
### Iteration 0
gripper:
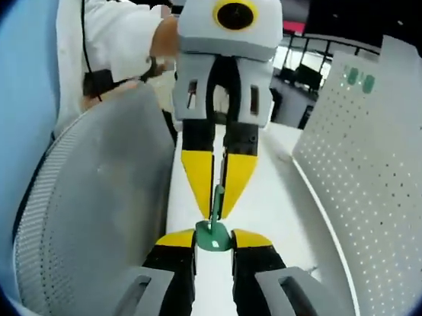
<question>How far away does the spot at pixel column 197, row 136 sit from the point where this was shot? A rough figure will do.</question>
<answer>10 cm, roughly.</answer>
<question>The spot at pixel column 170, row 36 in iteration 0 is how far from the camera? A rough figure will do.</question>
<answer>Estimated at 15 cm.</answer>
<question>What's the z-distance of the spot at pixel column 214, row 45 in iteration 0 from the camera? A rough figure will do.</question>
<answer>Around 10 cm.</answer>

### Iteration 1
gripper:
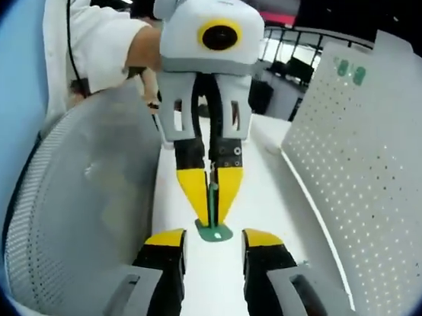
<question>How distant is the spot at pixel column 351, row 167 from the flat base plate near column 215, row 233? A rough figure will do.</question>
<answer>Around 31 cm.</answer>
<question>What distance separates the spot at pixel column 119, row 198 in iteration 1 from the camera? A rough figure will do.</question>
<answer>It's 23 cm away.</answer>
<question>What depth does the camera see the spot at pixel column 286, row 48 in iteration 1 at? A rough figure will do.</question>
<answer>373 cm from the camera.</answer>

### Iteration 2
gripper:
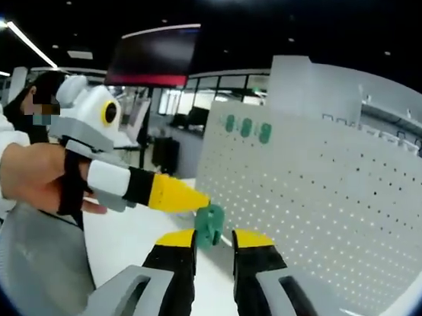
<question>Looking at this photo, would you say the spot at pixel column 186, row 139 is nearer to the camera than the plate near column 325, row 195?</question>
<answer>no</answer>
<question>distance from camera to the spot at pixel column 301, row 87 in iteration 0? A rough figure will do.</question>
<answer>The camera is 227 cm from the spot at pixel column 301, row 87 in iteration 0.</answer>

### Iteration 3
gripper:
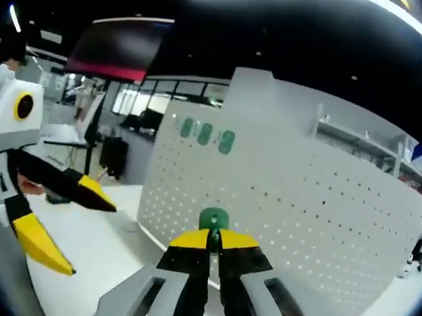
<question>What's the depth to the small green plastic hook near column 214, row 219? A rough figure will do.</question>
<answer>It's 12 cm away.</answer>
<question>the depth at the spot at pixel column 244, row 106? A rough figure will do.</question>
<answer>Depth: 274 cm.</answer>
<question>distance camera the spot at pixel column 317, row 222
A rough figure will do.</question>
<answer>The camera is 21 cm from the spot at pixel column 317, row 222.</answer>
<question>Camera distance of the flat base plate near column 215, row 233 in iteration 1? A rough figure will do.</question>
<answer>It's about 12 cm away.</answer>
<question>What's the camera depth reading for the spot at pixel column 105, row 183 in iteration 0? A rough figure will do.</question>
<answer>Approximately 18 cm.</answer>
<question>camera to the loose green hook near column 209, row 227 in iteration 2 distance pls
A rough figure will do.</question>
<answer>Depth: 12 cm.</answer>
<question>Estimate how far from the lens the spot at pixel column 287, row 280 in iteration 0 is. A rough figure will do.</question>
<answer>The spot at pixel column 287, row 280 in iteration 0 sits about 5 cm away.</answer>
